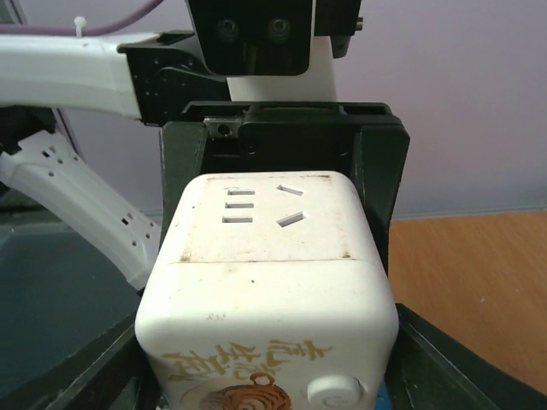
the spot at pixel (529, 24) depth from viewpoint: 21.4 inches
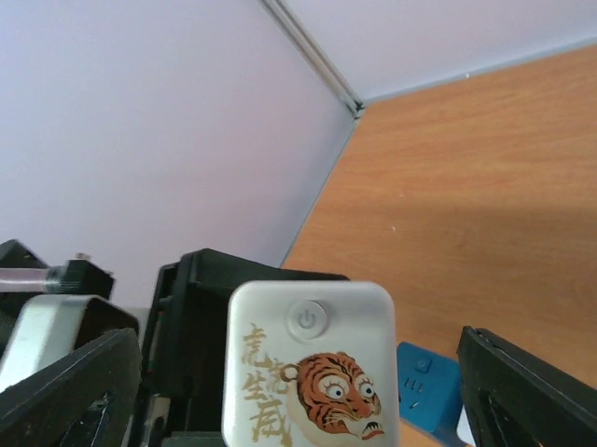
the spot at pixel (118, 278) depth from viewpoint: 22.2 inches
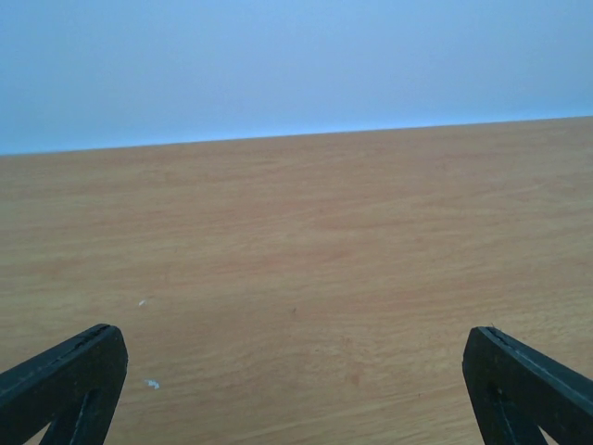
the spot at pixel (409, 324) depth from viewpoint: 9.1 inches
